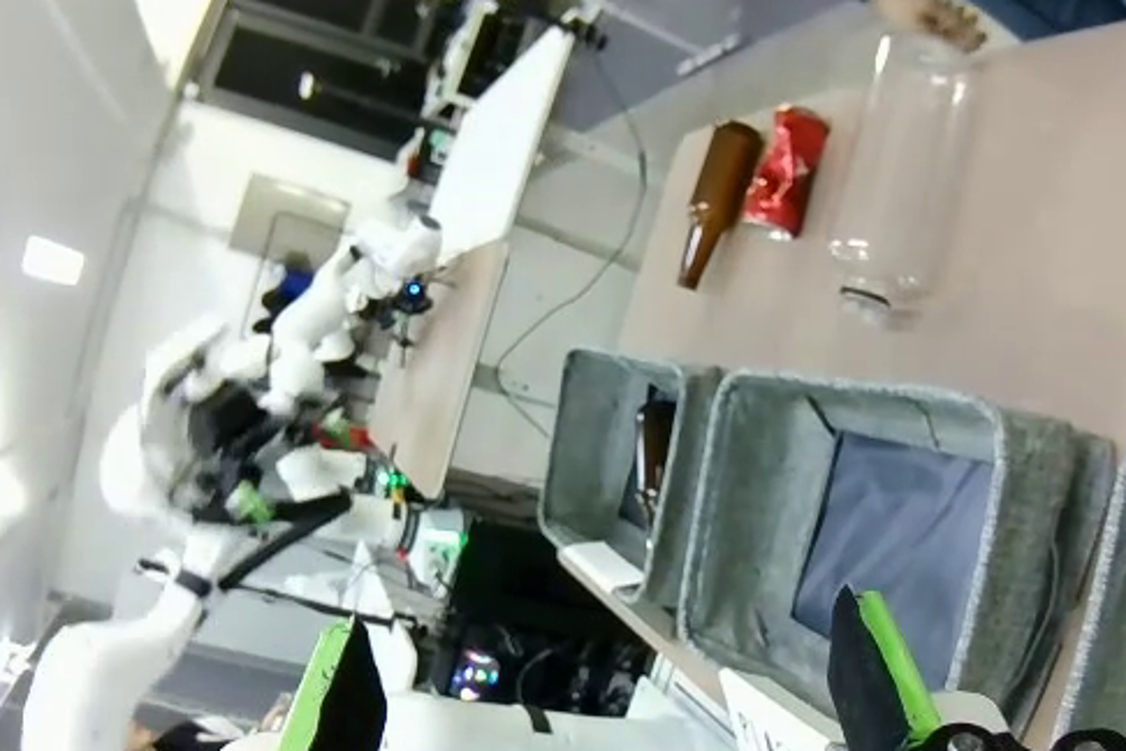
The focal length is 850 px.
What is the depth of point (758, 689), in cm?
54.7
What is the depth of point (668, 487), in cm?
71.3
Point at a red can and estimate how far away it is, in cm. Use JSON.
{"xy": [774, 205], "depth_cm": 77.7}
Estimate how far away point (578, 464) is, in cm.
97.5
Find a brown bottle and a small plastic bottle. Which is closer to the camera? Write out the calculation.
Brown bottle: pixel (735, 149), depth ≈ 89.3 cm
Small plastic bottle: pixel (893, 219), depth ≈ 66.3 cm
Compare the depths: 66.3 < 89.3
Answer: small plastic bottle
